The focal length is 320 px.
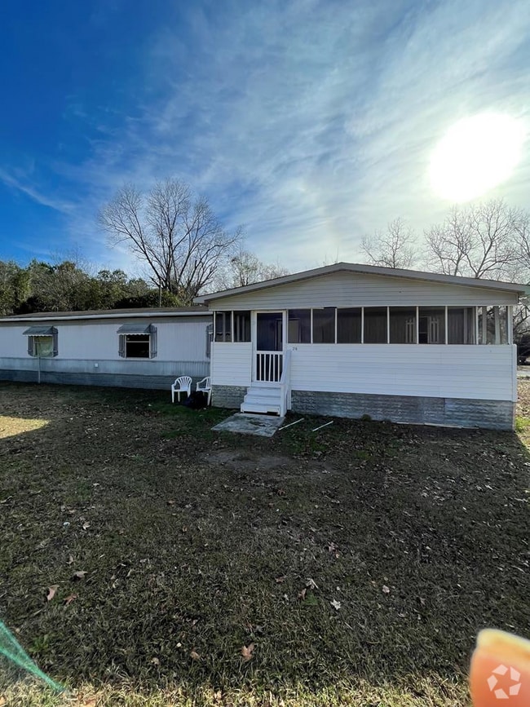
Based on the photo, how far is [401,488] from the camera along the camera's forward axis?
4.16 metres

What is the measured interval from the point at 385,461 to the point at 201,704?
13.6ft

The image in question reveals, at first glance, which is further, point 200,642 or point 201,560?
point 201,560

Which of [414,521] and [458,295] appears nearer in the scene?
[414,521]

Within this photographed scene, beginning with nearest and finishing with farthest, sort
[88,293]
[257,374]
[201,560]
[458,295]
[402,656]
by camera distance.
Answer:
[402,656] → [201,560] → [458,295] → [257,374] → [88,293]

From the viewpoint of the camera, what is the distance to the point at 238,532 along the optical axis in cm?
314

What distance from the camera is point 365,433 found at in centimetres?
659

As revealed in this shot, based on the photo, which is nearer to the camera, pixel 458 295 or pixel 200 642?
pixel 200 642

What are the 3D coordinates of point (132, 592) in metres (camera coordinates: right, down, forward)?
(-0.98, 1.77, 2.34)

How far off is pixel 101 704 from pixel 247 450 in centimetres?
398

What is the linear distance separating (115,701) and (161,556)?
1127mm

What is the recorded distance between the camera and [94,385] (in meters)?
12.9

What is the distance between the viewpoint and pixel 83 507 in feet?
11.6

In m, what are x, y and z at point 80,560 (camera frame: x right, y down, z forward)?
(-1.57, 1.76, 2.69)

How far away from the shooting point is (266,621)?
2102 millimetres

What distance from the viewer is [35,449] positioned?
5.49 metres

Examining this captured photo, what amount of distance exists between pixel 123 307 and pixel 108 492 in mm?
22659

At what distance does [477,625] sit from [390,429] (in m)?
4.97

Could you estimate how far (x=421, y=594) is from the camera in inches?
93.4

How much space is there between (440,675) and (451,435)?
18.1 feet

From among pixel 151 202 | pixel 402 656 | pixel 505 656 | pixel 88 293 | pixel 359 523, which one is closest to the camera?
pixel 505 656

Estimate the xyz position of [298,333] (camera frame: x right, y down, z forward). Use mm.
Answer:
(906, -559, 8664)

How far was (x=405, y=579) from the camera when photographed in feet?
8.29
